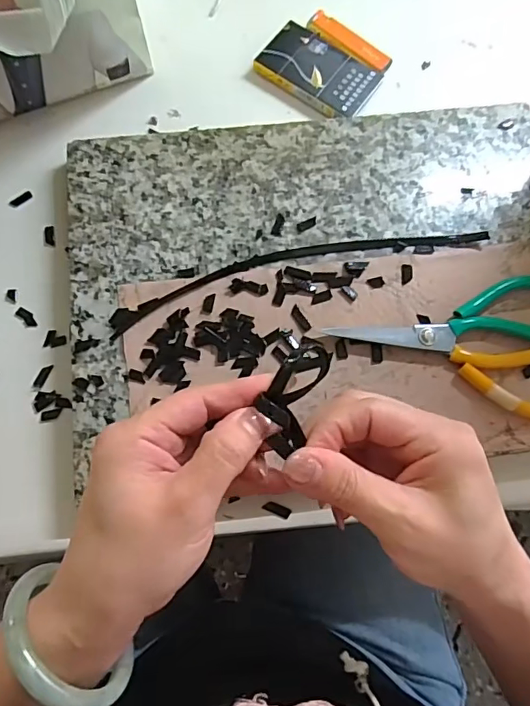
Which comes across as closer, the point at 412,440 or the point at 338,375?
the point at 412,440

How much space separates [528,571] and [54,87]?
0.46 m

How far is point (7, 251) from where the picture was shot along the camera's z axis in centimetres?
40.2

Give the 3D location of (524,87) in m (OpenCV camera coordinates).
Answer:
(0.237, -0.242, 0.469)

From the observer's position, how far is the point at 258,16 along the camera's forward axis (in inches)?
18.50

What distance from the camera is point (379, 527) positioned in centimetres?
22.2

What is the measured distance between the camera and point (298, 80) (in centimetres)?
43.8

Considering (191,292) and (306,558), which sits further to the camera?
(306,558)

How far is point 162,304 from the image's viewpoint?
36.9cm

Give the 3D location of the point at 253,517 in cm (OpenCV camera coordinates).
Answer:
(-0.8, 11.5, 35.8)

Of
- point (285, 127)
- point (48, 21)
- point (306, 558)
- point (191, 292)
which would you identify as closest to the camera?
point (48, 21)

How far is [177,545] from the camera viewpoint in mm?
208

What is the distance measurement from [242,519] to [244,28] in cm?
42.3

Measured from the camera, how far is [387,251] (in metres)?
0.39

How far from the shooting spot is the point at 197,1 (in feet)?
1.54

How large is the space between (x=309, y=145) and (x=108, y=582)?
34.3cm

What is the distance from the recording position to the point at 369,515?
0.22 m

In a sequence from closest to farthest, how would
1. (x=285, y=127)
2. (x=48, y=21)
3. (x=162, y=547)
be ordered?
(x=162, y=547), (x=48, y=21), (x=285, y=127)

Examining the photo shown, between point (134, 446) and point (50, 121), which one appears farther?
point (50, 121)

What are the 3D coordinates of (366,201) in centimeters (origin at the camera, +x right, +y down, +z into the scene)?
(7.8, -11.8, 39.8)

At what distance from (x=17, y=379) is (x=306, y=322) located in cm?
21.5

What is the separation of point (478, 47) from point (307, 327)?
329 mm

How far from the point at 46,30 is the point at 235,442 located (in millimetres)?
266
